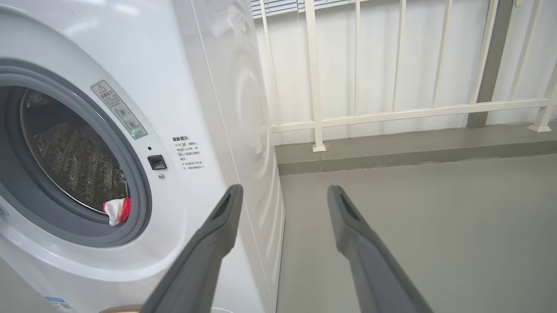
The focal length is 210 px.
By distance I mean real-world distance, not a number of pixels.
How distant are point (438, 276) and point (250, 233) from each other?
554mm

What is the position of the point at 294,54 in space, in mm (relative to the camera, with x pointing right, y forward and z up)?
(90, 1132, 644)

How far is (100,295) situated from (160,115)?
0.498m

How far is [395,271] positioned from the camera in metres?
0.063

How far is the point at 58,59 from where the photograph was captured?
24.9cm

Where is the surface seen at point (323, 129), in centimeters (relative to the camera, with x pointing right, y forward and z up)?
(28.6, 132.5, 27.7)

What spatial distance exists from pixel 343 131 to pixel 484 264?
0.930 m

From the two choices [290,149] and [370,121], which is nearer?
[370,121]

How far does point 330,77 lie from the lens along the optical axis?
1155 mm

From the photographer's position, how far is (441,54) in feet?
3.143

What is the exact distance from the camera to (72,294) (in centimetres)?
49.3

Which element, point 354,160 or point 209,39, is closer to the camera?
point 209,39

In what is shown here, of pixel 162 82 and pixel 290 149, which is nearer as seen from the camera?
pixel 162 82

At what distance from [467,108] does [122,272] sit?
154.6 cm

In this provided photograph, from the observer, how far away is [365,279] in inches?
2.57

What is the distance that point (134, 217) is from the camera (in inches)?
14.38

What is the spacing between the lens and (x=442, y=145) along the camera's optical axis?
1.074 meters
